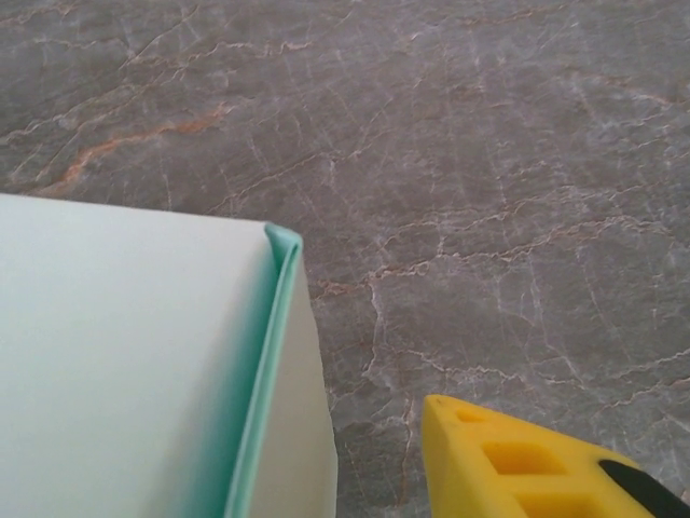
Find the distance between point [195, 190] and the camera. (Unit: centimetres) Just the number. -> 20.2
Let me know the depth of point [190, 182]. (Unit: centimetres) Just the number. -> 20.3
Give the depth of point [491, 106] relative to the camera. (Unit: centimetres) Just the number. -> 20.5
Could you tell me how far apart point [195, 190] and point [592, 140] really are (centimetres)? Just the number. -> 19.1
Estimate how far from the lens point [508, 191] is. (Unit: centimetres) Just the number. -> 19.5
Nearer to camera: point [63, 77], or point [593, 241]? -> point [593, 241]
